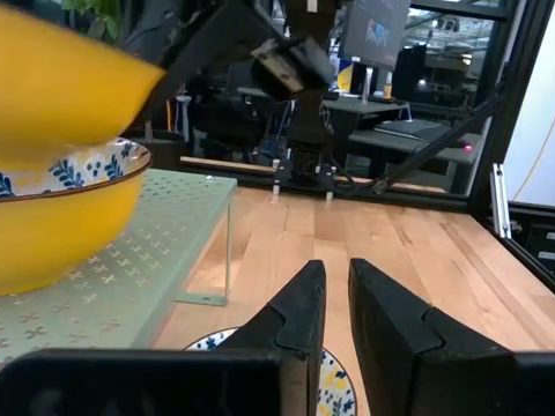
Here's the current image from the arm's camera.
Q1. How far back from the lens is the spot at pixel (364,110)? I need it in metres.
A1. around 1.069 m

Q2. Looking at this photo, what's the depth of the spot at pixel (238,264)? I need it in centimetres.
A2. around 48.2 cm

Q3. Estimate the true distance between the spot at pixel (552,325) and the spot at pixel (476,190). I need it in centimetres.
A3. around 35.1 cm

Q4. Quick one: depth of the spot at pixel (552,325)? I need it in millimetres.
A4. around 422 mm

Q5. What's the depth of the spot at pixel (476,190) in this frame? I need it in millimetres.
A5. around 717 mm

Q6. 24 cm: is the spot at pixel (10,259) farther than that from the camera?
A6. no

